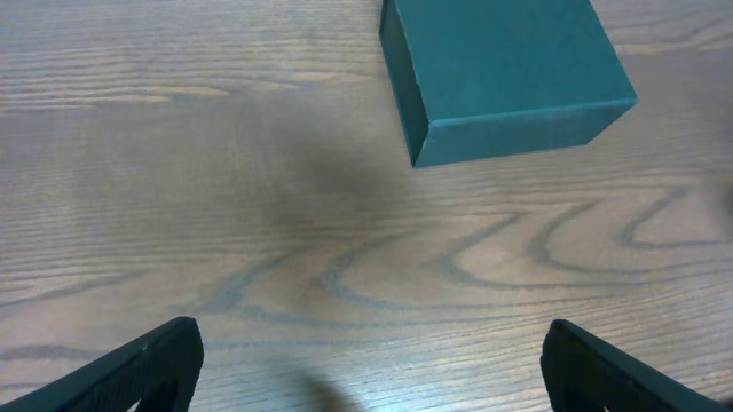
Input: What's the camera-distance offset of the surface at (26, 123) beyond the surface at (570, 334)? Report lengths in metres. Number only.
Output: 0.288
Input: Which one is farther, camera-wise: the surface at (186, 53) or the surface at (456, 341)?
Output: surface at (186, 53)
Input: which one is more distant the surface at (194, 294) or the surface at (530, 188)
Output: surface at (530, 188)
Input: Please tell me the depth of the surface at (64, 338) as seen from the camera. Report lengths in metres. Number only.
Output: 0.305
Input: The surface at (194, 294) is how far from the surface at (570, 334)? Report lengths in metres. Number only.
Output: 0.318
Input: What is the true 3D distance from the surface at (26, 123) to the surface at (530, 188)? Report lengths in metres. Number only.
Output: 0.517
